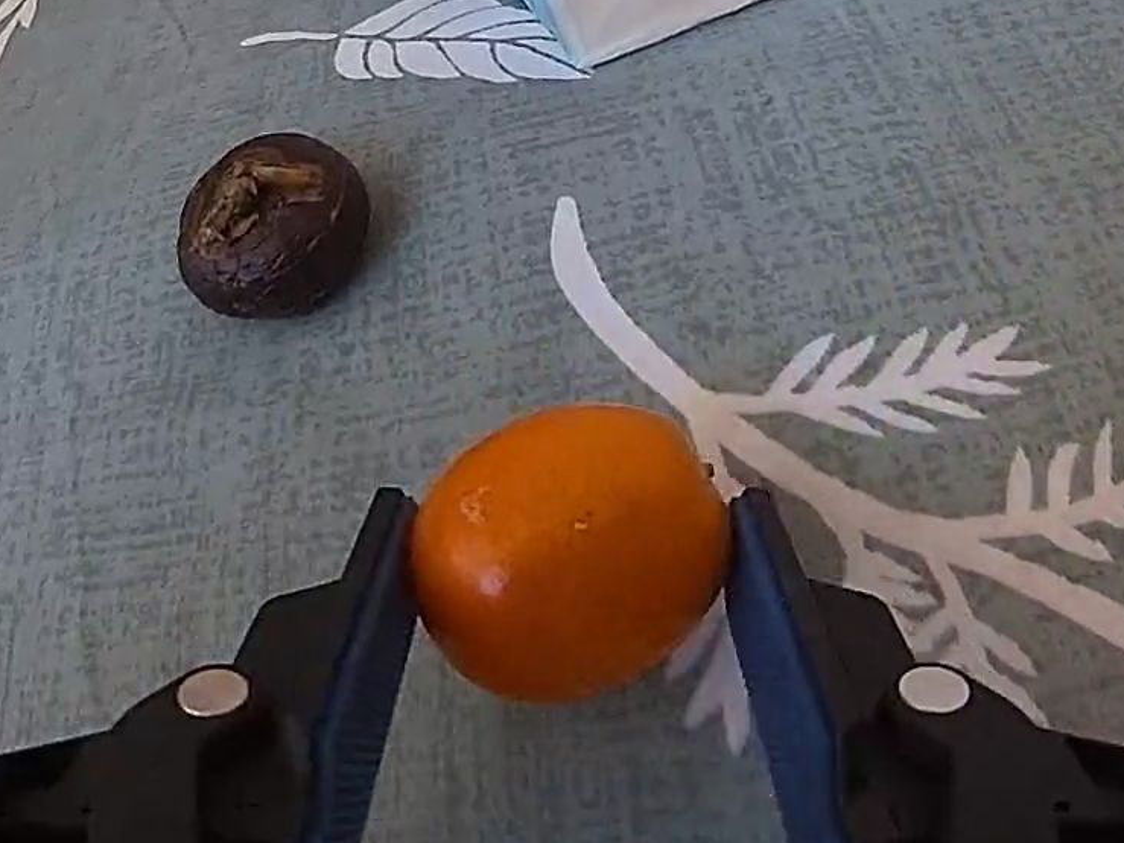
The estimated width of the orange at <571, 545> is four centimetres.
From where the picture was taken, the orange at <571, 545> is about ten centimetres away.
